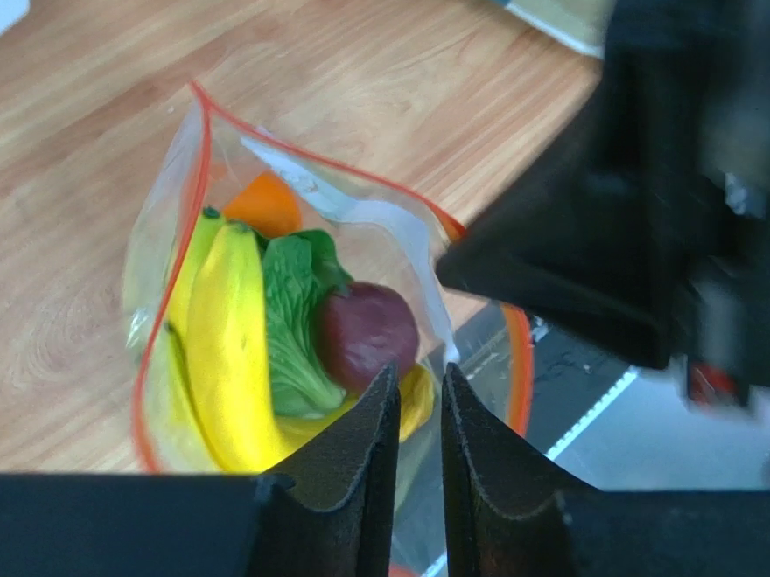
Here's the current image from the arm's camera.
### In image coordinates, is the end effector's position right of the banana @ x=224, y=341?
A: No
B: Yes
B

### Would the gripper fingertips overshoot the banana @ x=224, y=341 given a forward move of 2 cm?
A: Yes
B: No
B

